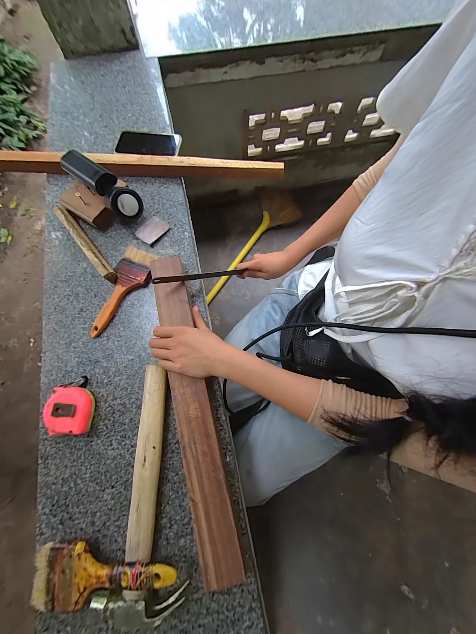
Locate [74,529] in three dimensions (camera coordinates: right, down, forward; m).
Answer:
(-0.240, 0.312, 0.311)

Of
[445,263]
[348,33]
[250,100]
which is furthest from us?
[250,100]

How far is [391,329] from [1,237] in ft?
7.997

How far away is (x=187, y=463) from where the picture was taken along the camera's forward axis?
309 millimetres

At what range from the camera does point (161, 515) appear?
0.317m

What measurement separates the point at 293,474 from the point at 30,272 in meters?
2.064

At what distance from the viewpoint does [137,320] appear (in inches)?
15.68

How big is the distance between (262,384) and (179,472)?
7.76 inches

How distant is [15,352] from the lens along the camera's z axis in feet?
4.561

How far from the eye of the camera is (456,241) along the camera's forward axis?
5.64 inches

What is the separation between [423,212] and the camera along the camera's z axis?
0.519 ft

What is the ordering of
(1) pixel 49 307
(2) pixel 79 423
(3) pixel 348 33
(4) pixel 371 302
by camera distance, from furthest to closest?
1. (3) pixel 348 33
2. (1) pixel 49 307
3. (2) pixel 79 423
4. (4) pixel 371 302

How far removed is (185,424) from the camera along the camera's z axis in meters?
0.321

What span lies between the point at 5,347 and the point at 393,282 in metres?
2.082

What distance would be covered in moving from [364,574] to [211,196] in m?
1.718

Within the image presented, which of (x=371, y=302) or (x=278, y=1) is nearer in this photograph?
(x=371, y=302)

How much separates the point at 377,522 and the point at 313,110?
1.725 metres

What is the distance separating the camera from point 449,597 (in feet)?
2.469

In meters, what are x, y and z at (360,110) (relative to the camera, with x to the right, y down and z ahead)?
(0.578, -0.974, 1.002)

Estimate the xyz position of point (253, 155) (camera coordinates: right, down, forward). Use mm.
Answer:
(81, -835, 1099)

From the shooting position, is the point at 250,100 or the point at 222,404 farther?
the point at 250,100

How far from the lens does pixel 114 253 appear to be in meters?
0.436

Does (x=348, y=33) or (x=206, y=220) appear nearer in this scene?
(x=348, y=33)
